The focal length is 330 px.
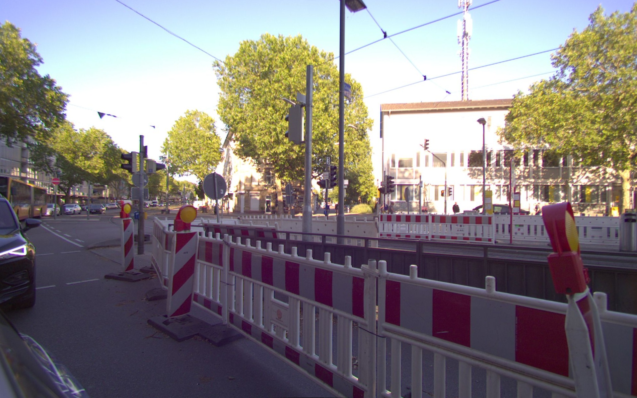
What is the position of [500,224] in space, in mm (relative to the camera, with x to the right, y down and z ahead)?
(7036, 952, 12451)

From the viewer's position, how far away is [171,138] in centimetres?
6225

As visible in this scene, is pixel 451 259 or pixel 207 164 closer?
pixel 451 259

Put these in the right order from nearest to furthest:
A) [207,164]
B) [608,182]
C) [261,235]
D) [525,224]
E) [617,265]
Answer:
[261,235] < [617,265] < [525,224] < [608,182] < [207,164]

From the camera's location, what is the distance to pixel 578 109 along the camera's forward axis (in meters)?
24.8

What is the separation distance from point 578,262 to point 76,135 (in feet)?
255

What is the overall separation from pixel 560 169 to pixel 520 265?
3419 centimetres

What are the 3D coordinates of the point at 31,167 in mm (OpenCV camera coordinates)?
(-56952, -6017, 66903)

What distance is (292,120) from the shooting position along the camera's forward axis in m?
5.35

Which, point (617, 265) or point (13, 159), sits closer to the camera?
point (617, 265)

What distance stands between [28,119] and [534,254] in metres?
49.3

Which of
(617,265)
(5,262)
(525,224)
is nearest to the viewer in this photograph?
(5,262)

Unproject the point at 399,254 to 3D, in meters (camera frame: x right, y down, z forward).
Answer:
(2.63, 1.67, 10.08)

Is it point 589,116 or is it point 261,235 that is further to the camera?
point 589,116

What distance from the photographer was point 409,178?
38016 mm

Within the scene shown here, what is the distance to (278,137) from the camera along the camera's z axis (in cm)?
3389

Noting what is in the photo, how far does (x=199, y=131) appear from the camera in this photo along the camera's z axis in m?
62.5

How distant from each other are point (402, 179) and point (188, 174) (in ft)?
142

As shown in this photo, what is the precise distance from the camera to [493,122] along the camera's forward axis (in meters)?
36.4

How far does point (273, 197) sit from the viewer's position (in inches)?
2110

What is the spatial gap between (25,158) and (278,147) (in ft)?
197

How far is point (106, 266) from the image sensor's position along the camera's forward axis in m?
7.82

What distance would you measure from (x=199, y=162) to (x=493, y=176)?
4670 centimetres
